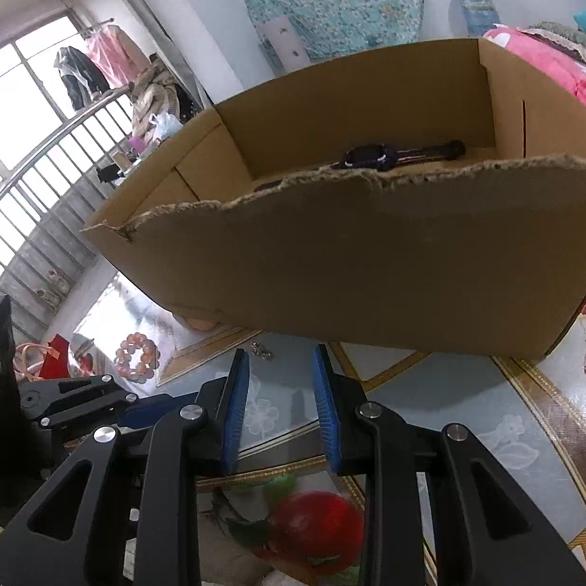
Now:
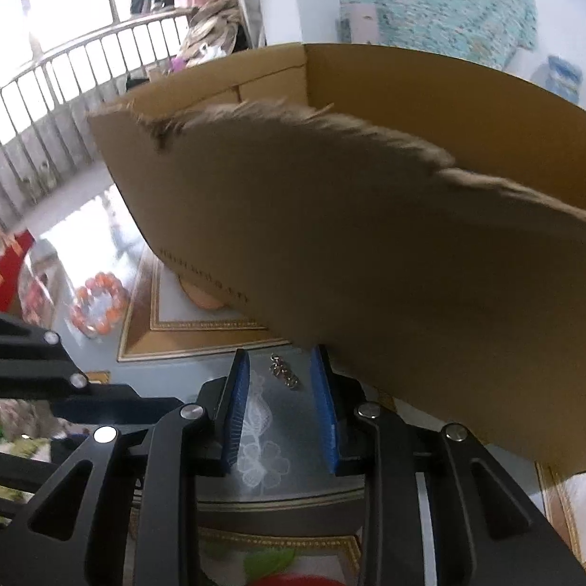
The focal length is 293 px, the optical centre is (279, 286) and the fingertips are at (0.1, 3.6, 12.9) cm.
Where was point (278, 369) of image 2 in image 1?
[257, 350]
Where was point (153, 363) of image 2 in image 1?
[180, 377]
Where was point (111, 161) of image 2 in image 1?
[109, 257]
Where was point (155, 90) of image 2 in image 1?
[115, 200]
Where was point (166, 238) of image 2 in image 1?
[170, 295]
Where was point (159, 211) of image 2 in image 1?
[158, 279]
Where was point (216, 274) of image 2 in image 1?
[210, 305]
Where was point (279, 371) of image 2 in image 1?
[258, 351]
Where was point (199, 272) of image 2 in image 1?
[198, 308]
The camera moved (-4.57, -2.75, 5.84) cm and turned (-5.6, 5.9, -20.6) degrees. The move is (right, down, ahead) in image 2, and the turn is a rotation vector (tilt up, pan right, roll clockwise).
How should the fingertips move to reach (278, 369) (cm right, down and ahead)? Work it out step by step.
Match in image 1: (257, 350)
Lens distortion: small
Corrected for the turn = (257, 350) rotated by (5.6, -5.9, 20.6) degrees = (211, 305)
Disparity in x = 211 − 278 = -67 px
Pixels from centre = 211 − 279 = -68 px
Depth = (focal length × move right − pixels from centre × move ahead) / disparity = (293 × (-4.57) − (-68) × 5.84) / (-67) = (-1339.01 − (-397.12)) / (-67) = -941.89 / (-67) = 14.1 cm
Right of the camera = (x − centre x) × depth / focal length = (278 − 279) × 14.1 / 293 = 0.0 cm
Down from the camera = (y − centre y) × depth / focal length = (369 − 286) × 14.1 / 293 = 4.0 cm
Offset = (right, down, depth) − fingertips = (0.0, 4.0, 14.1) − (0.1, 3.6, 12.9) = (-0.1, 0.4, 1.2) cm
Would the fingertips close on that exact spot? maybe
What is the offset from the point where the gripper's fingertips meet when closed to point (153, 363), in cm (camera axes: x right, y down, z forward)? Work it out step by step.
Match in image 1: (180, 377)
Lens distortion: large, but it has little effect on this depth
Corrected for the turn = (180, 377) rotated by (5.6, -5.9, 20.6) degrees = (126, 304)
Disparity in y = 304 − 363 = -59 px
Pixels from centre = 304 − 286 = 18 px
Depth = (focal length × move down − pixels from centre × move ahead) / disparity = (293 × (-2.75) − 18 × 5.84) / (-59) = (-805.75 − 105.12) / (-59) = -910.87 / (-59) = 15.4 cm
Right of the camera ≈ -7.3 cm
Down from the camera ≈ 4.5 cm
Offset = (right, down, depth) − fingertips = (-7.3, 4.5, 15.4) − (0.1, 3.6, 12.9) = (-7.4, 0.9, 2.5) cm
Would the fingertips close on that exact spot? no
